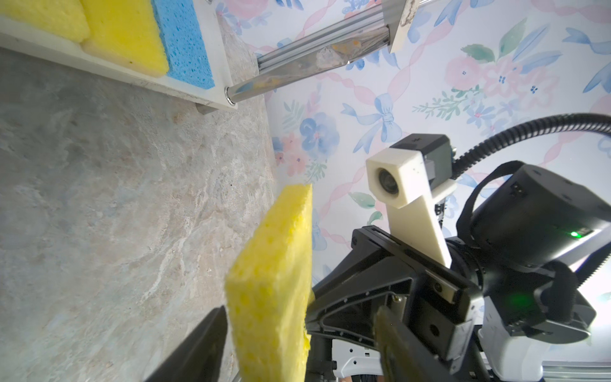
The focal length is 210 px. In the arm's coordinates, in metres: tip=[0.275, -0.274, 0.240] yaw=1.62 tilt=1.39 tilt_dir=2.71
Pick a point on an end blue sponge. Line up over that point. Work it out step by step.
End blue sponge: pixel (175, 12)
Where the gripper would land: (18, 336)
Error right in the picture ≈ -0.061 m (measured parallel to the ground, though from here the point appears right of the landing spot)
Error up in the picture ≈ 0.316 m
Picture right, in the arm's axes = (cos(yaw), sin(yaw)) = (cos(1.62), sin(1.62)) = (-0.049, 0.999)
Picture up, in the arm's axes = (-sin(yaw), cos(yaw)) = (-0.999, -0.049)
Move = error right × picture right + error up × picture up = -0.061 × (-0.049, 0.999) + 0.316 × (-0.999, -0.049) = (-0.313, -0.076) m
Goal = tip + move = (0.275, -0.274) + (-0.313, -0.076) = (-0.038, -0.350) m
Length of the move = √((-0.313)² + (-0.076)²) = 0.322 m
Lined up already (within 0.02 m)? 0.322 ≥ 0.02, so no
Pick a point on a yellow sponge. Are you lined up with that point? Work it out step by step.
Yellow sponge: pixel (124, 40)
Where the gripper would land: (18, 336)
Error right in the picture ≈ -0.076 m (measured parallel to the ground, though from here the point appears right of the landing spot)
Error up in the picture ≈ 0.208 m
Picture right, in the arm's axes = (cos(yaw), sin(yaw)) = (cos(1.62), sin(1.62)) = (-0.049, 0.999)
Picture up, in the arm's axes = (-sin(yaw), cos(yaw)) = (-0.999, -0.049)
Move = error right × picture right + error up × picture up = -0.076 × (-0.049, 0.999) + 0.208 × (-0.999, -0.049) = (-0.204, -0.086) m
Goal = tip + move = (0.275, -0.274) + (-0.204, -0.086) = (0.071, -0.360) m
Length of the move = √((-0.204)² + (-0.086)²) = 0.221 m
Lined up (within 0.02 m)? 0.221 ≥ 0.02, so no
